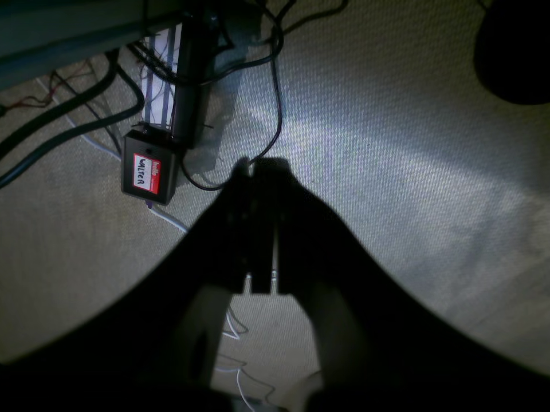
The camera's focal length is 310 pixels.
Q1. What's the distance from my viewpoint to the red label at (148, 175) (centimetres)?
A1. 54.6 centimetres

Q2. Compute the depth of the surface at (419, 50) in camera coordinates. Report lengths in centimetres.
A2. 42.2 centimetres

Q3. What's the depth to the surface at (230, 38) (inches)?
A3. 17.5 inches

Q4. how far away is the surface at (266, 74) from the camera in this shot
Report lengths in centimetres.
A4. 46.8 centimetres

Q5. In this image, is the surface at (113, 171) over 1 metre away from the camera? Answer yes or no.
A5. no

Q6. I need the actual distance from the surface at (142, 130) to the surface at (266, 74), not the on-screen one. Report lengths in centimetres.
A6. 22.7 centimetres

